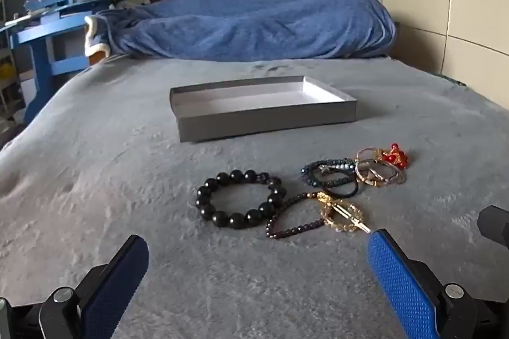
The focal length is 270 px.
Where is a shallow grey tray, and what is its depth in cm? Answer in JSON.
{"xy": [240, 95], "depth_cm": 54.9}
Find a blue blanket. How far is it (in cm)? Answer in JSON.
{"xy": [321, 19], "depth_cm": 107.0}
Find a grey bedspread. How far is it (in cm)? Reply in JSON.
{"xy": [240, 329], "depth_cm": 14.4}
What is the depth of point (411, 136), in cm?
40.0
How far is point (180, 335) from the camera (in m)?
0.138
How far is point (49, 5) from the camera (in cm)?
120.8
